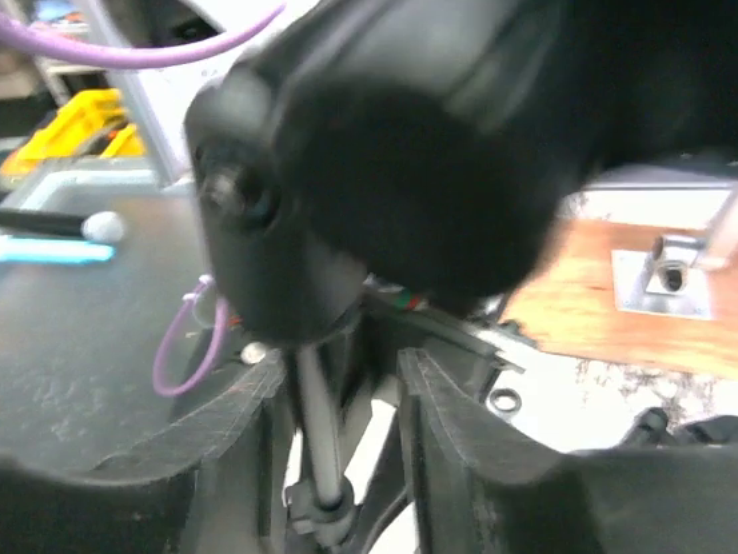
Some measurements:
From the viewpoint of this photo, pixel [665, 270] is 571 millimetres away.
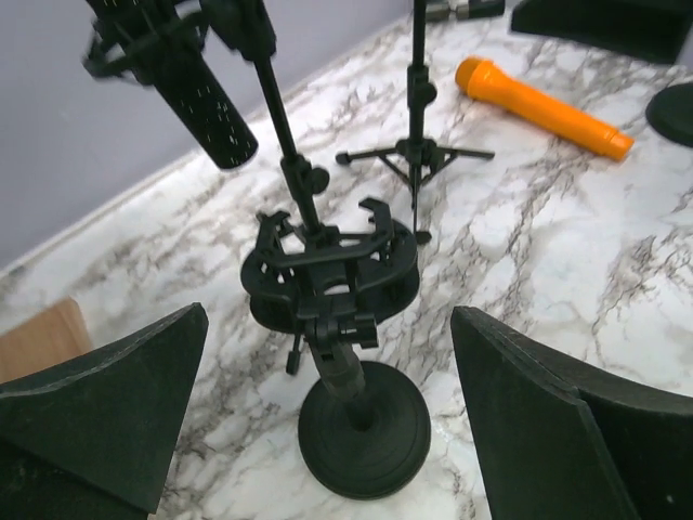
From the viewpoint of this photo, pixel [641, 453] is 55 millimetres away.
